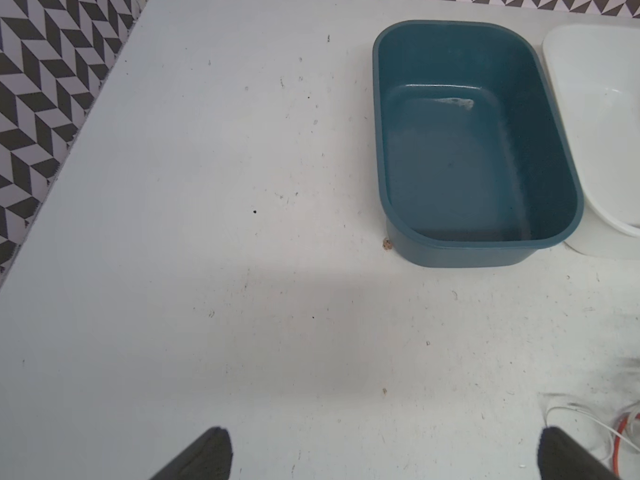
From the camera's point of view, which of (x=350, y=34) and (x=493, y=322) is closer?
(x=493, y=322)

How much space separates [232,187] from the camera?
345 millimetres

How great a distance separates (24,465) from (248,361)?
0.509ft

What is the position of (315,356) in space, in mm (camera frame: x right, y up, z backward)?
(-2, -91, -257)

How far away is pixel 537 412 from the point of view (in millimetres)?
216

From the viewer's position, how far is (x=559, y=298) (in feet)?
0.833

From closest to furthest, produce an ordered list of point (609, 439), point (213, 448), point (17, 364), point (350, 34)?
point (213, 448)
point (609, 439)
point (17, 364)
point (350, 34)

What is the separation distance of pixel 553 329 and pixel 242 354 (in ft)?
0.880

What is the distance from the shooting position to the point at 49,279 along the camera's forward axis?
31.5 cm

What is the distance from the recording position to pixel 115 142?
0.388 metres

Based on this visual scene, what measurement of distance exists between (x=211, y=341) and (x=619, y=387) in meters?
0.340

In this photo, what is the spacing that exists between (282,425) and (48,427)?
16.8 centimetres

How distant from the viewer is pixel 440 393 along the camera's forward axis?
232 millimetres

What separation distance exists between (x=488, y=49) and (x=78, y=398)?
0.484 meters

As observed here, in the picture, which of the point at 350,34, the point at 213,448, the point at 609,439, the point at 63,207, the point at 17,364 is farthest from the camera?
the point at 350,34

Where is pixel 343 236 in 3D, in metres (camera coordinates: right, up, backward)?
(0.026, 0.002, -0.306)

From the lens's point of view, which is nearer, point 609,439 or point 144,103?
point 609,439

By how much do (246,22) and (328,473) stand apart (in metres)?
0.516

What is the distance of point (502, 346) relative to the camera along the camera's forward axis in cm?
24.2

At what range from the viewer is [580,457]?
0.200 feet

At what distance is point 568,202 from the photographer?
0.226 meters

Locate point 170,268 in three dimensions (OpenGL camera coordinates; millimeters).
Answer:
(-129, -27, -308)

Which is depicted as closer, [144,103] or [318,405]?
[318,405]
